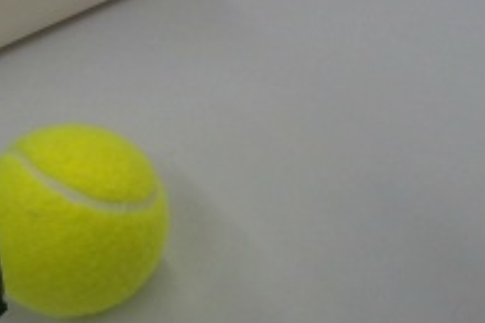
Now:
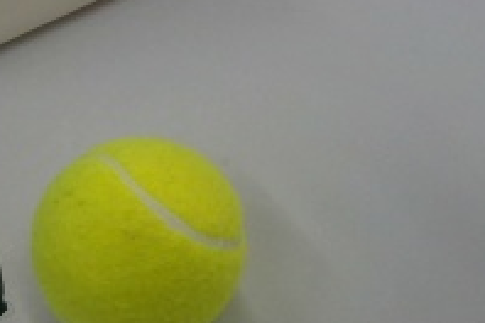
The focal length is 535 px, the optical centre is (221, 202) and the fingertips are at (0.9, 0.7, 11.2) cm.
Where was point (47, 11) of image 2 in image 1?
[8, 32]
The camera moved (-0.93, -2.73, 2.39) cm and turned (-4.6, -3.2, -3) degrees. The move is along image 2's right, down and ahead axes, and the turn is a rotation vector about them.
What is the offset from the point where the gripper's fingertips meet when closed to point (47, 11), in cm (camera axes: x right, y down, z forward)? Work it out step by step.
Same point in image 1: (8, 32)
Lens distortion: small
With the camera's turn undone = (8, 32) rotated by (4.6, 3.2, 3) degrees = (46, -23)
Parallax in y = -23 - 11 = -34 px
Pixels from centre = -23 - 202 = -225 px
Depth = (focal length * move down - pixels from centre * move ahead) / parallax = (535 * (-2.73) - (-225) * 2.39) / (-34) = (-1460.55 - (-537.75)) / (-34) = -922.8 / (-34) = 27.1 cm
Right of the camera ≈ -8.9 cm
Down from the camera ≈ -9.8 cm
Offset = (right, down, depth) - fingertips = (-8.9, -9.8, 27.1) - (0.9, 0.7, 11.2) = (-9.8, -10.5, 15.9) cm
If I closed now, would that point be between the fingertips? no
